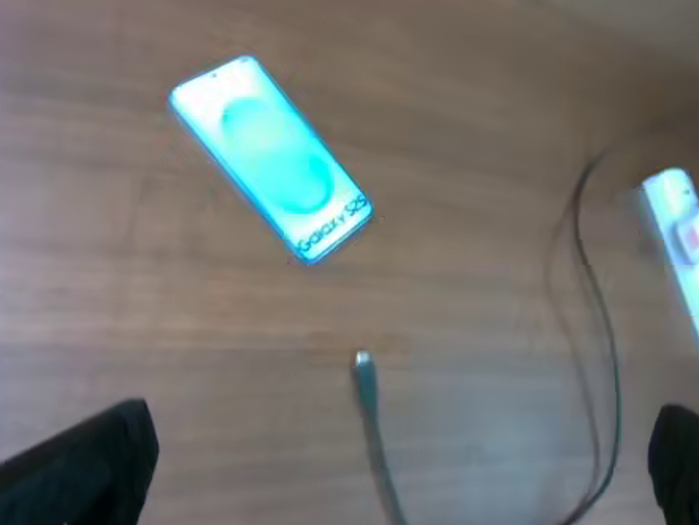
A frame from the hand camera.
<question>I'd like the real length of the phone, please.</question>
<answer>146 mm</answer>
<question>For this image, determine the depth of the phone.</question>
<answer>348 mm</answer>
